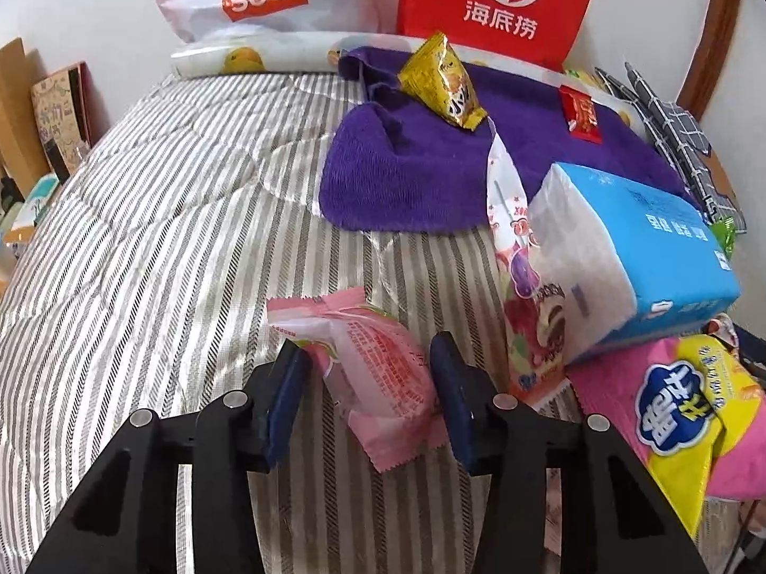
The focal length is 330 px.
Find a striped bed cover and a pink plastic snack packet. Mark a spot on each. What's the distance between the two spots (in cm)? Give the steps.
Striped bed cover: at (136, 295), depth ≈ 12.6 cm
Pink plastic snack packet: at (374, 369), depth ≈ 9.4 cm
Gap across the image ≈ 11.4 cm
Depth gap = 12.6 - 9.4 = 3.2 cm
Total distance = √(gap across the image² + depth gap²) = √(11.4² + 3.2²) = 11.8 cm
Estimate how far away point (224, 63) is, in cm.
26.6
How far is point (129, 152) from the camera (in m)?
0.20
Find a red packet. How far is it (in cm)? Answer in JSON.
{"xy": [579, 109], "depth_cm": 28.8}
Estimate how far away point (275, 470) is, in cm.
9.1
